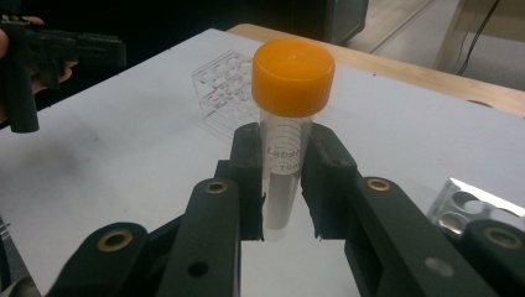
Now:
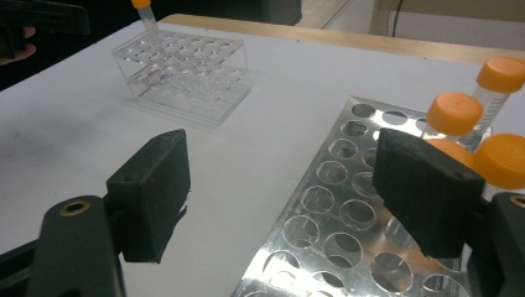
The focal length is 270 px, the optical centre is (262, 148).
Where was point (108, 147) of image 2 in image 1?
[175, 169]
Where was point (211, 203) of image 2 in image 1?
[273, 256]
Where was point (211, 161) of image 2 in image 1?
hidden
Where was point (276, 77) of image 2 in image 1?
[349, 116]
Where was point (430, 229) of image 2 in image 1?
on the gripper
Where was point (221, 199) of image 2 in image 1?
[284, 253]
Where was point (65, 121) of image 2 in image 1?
[137, 132]
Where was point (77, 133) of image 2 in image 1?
[147, 146]
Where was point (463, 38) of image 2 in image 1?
out of view
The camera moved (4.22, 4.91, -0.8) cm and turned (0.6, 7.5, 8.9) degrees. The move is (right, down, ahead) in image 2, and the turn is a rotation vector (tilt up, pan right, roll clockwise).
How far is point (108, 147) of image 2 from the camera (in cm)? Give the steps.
In image 1: (175, 169)
Lens distortion: small
With the camera's turn undone = (175, 169) rotated by (-0.6, -7.5, -8.9) degrees = (139, 190)
Shift in y = 190 - 147 = 43 px
Pixels from centre = 190 - 148 = 42 px
Depth = (focal length * move down - pixels from centre * move ahead) / shift = (270 * 4.91 - 42 * (-0.8)) / 43 = (1325.7 - (-33.6)) / 43 = 1359.3 / 43 = 31.6 cm
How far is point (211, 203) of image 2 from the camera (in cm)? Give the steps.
In image 1: (273, 256)
Lens distortion: small
With the camera's turn undone = (273, 256) rotated by (-0.6, -7.5, -8.9) degrees = (255, 259)
Shift in y = 259 - 203 = 56 px
Pixels from centre = 259 - 148 = 111 px
Depth = (focal length * move down - pixels from centre * move ahead) / shift = (270 * 4.91 - 111 * (-0.8)) / 56 = (1325.7 - (-88.8)) / 56 = 1414.5 / 56 = 25.3 cm
